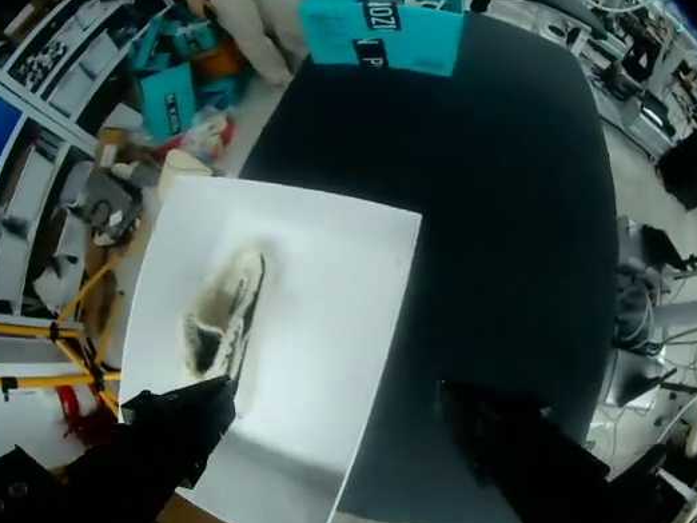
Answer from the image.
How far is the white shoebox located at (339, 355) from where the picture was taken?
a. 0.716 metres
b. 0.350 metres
b
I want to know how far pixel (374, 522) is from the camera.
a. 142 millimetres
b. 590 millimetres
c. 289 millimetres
c
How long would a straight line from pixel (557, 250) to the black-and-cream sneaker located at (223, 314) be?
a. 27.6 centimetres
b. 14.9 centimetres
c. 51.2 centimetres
c
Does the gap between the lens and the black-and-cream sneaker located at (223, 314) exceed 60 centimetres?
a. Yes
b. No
b
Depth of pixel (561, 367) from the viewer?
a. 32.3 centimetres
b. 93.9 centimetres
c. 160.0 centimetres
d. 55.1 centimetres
a
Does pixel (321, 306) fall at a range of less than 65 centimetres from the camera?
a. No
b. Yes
b
